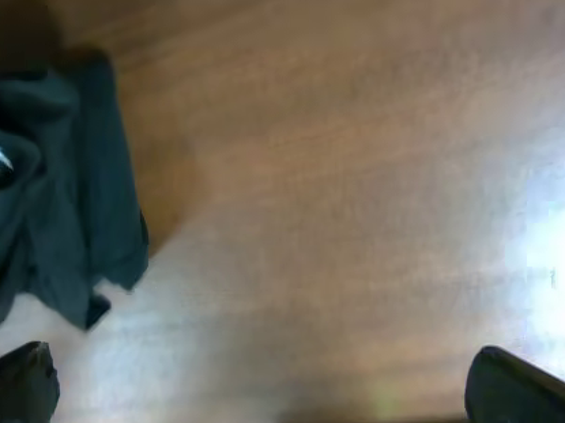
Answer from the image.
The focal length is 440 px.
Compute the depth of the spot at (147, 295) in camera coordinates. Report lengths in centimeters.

33.9cm

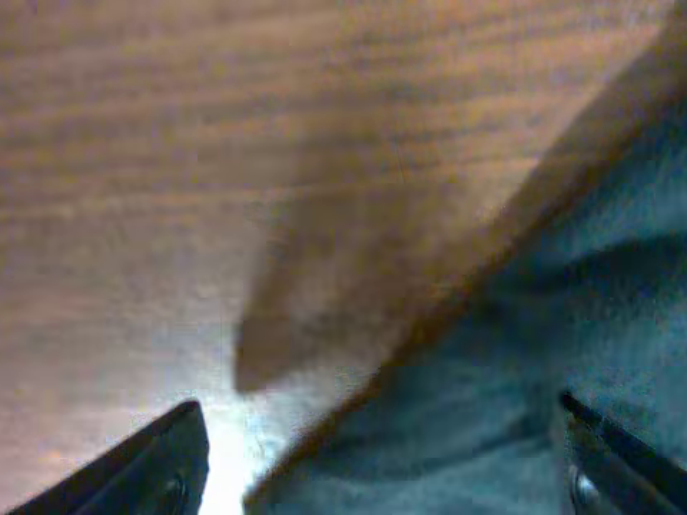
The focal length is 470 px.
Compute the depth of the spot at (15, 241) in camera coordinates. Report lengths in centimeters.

11.5cm

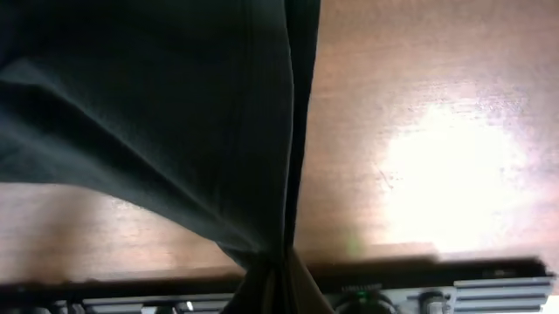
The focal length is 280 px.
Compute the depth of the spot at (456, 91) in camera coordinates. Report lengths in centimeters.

23.2cm

